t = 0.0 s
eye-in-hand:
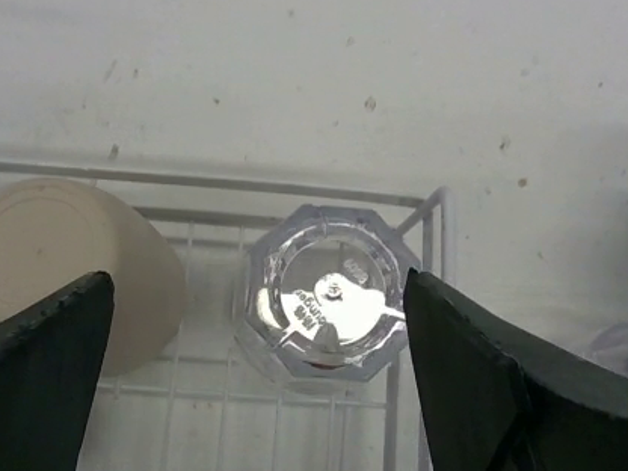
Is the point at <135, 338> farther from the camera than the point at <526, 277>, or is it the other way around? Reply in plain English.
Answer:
The point at <526, 277> lies farther out.
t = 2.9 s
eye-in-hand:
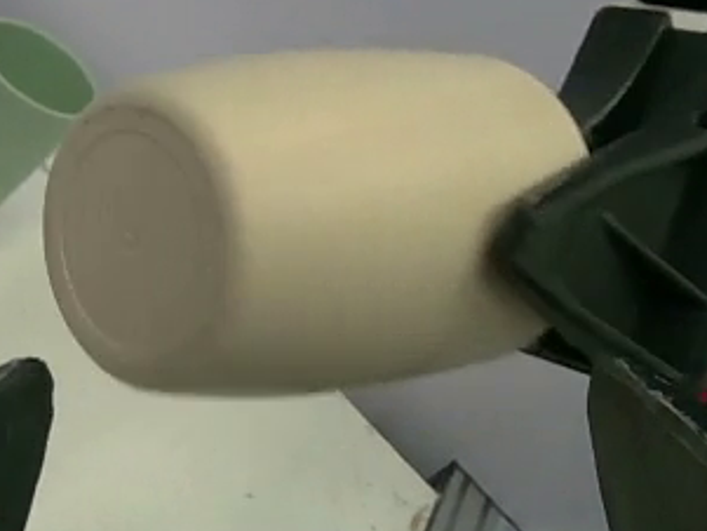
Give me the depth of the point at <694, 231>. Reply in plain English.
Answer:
Maybe 23.4 cm.
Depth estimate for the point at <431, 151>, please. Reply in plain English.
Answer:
That's 17.3 cm.
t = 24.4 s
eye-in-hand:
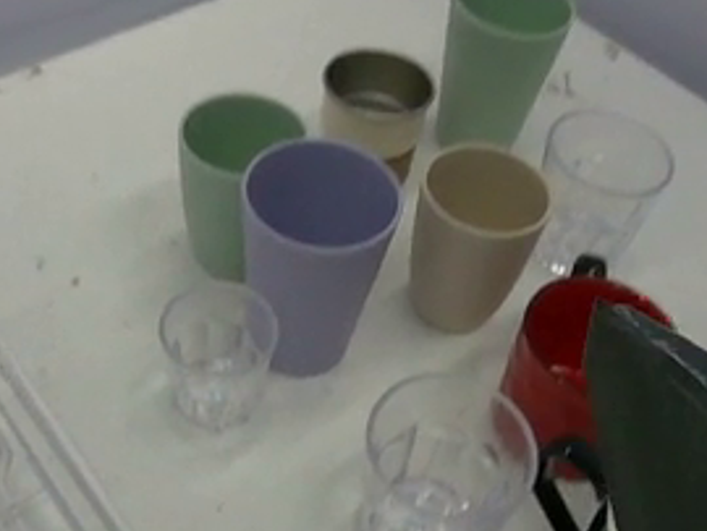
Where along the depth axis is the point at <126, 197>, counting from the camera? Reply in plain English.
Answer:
The depth is 69.9 cm.
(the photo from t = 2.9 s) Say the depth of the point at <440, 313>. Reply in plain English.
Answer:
About 17.7 cm.
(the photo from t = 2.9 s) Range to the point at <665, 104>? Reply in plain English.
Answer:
Roughly 23.3 cm.
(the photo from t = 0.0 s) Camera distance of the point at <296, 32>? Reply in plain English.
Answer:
Close to 38.0 cm.
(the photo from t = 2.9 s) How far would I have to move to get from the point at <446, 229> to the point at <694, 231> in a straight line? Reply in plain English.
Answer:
It comes to 9.4 cm.
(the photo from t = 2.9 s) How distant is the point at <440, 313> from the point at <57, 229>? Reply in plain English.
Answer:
Just about 7.4 cm.
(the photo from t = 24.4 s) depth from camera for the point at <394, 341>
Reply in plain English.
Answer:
Maybe 64.9 cm.
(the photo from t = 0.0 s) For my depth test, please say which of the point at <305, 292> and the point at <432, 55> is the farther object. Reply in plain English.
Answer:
The point at <432, 55> is the more distant one.
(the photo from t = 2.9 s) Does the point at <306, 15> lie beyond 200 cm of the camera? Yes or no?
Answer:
No
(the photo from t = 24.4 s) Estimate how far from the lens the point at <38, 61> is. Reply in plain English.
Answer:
About 78.5 cm from the camera.
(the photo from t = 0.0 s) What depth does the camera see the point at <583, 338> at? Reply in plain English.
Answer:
It's roughly 35.6 cm from the lens.
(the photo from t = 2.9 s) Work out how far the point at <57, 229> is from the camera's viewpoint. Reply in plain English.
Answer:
It's roughly 17.1 cm from the lens.
